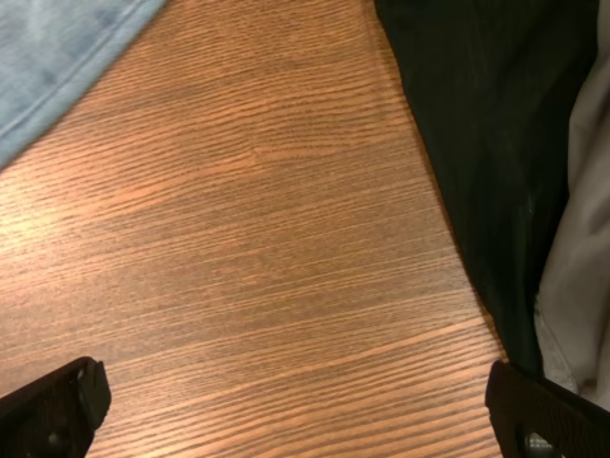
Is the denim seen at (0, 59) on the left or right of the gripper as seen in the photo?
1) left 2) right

1)

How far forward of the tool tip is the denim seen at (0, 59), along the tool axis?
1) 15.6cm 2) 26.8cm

1)

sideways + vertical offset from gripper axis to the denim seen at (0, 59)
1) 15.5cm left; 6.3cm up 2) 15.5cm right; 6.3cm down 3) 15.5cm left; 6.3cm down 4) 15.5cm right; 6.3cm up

1)

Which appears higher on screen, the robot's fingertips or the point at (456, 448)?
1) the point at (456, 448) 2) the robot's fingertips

2)

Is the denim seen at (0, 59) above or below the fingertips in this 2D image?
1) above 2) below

1)

